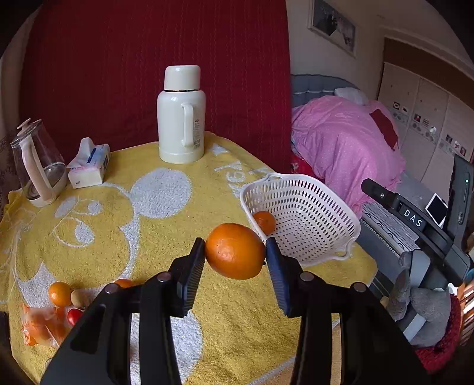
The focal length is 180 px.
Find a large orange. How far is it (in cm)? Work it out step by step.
Position in the image: (234, 249)
Edges: (205, 244), (264, 257)
Apparent size = sqrt((264 - 205)**2 + (257 - 244)**2) = 60 px
Physical size ~ 3.7 cm
Distance = focal length * physical size / apparent size = 180 * 3.7 / 60 = 11.1 cm
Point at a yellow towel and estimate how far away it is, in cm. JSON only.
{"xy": [127, 226], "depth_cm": 27.2}
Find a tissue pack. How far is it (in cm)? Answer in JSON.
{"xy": [88, 167], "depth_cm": 31.0}
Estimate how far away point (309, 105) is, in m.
1.33
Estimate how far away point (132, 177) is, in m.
0.38
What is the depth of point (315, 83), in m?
1.38
